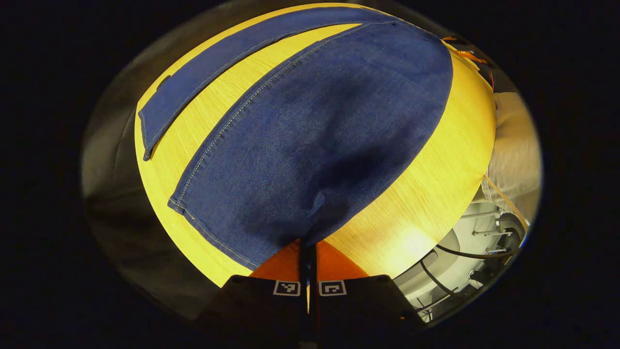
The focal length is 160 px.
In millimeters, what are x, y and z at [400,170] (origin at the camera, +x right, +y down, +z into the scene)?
(82, -7, 124)

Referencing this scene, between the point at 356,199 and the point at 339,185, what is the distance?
2.0 cm

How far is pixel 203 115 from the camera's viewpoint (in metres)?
0.138

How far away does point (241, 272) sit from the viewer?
0.468ft

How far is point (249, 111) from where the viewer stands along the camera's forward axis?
0.128 meters

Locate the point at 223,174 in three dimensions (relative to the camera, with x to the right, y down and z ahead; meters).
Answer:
(-0.084, -0.003, 0.132)

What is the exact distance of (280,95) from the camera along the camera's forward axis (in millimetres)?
125

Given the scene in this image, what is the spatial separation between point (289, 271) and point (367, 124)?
140mm

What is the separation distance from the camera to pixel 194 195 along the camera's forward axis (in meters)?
0.135

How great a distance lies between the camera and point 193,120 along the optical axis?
139 mm

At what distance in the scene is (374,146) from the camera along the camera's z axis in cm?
12.3

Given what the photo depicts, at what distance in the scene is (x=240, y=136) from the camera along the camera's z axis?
5.09 inches

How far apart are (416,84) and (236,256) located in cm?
30.0

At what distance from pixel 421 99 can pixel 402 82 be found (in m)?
0.029

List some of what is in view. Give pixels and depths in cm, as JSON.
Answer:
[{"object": "jeans", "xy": [315, 141], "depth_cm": 12.6}, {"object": "wooden table", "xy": [426, 194], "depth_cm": 12.4}]
